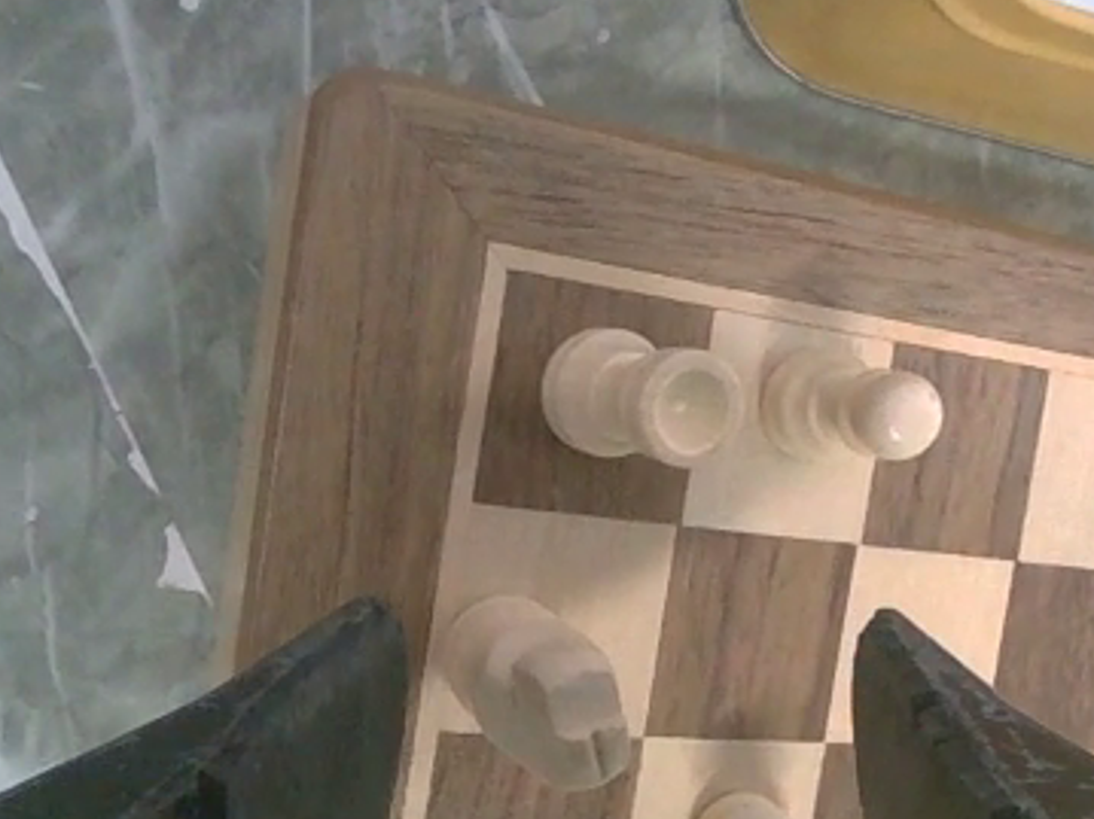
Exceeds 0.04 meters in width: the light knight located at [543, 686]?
No.
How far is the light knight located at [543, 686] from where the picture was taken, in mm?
Close to 154 millimeters.
